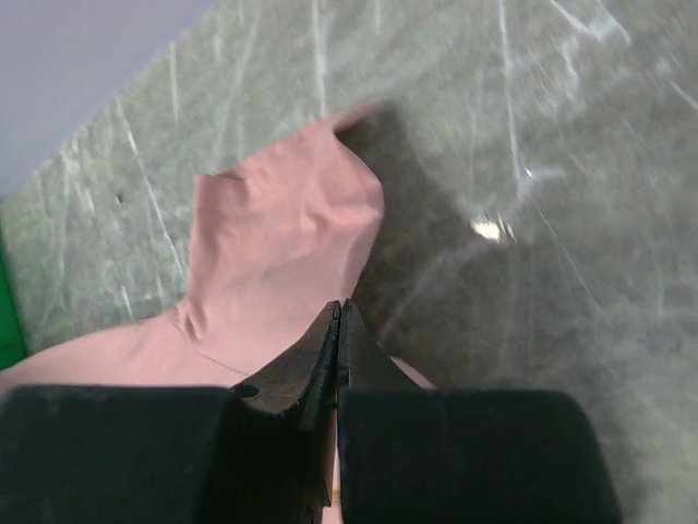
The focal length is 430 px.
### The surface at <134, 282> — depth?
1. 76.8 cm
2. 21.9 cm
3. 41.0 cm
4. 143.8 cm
3

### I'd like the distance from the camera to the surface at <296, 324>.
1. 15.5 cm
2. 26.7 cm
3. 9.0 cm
2

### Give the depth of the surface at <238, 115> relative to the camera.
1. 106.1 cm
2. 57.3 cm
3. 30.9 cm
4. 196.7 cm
3

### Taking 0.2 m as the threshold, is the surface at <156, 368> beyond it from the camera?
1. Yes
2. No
1

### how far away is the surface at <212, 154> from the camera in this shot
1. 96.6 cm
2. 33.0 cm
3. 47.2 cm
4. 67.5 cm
2

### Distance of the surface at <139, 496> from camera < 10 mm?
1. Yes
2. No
2

